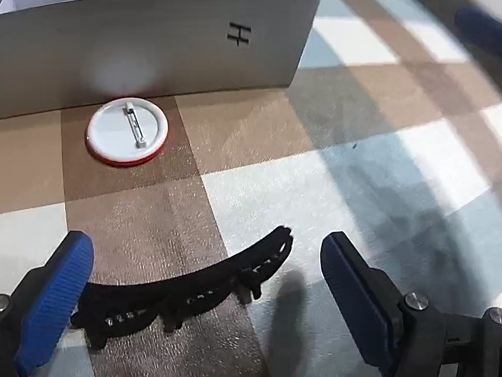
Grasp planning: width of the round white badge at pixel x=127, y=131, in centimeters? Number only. 4.1
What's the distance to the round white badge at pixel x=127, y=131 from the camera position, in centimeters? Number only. 15.7
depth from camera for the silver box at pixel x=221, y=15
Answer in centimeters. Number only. 14.1
